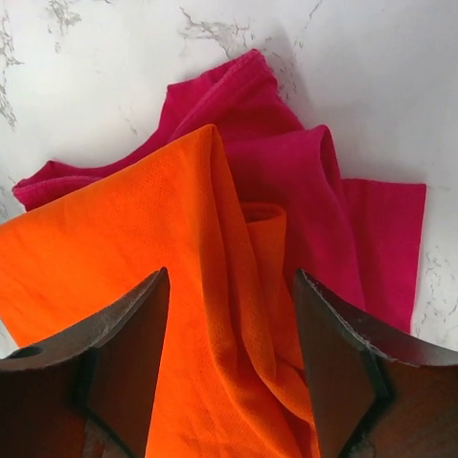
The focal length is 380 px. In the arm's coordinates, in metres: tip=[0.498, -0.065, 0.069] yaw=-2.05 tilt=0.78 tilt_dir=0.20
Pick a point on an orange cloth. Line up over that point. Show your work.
Orange cloth: pixel (233, 398)
Where the gripper would land: (230, 281)
Offset right in the picture ≈ 0.007 m
Offset up in the picture ≈ -0.047 m
Picture right, in the arm's axes = (cos(yaw), sin(yaw)) = (cos(-2.05), sin(-2.05)) = (-0.461, -0.887)
Picture up, in the arm's axes = (-sin(yaw), cos(yaw)) = (0.887, -0.461)
Move = offset right × picture right + offset up × picture up = 0.007 × (-0.461, -0.887) + (-0.047) × (0.887, -0.461) = (-0.045, 0.015) m
Target = tip + move = (0.498, -0.065) + (-0.045, 0.015) = (0.453, -0.050) m
Distance to move = √((-0.045)² + 0.015²) = 0.047 m
Lined up to begin with (within 0.02 m)? 0.047 ≥ 0.02, so no
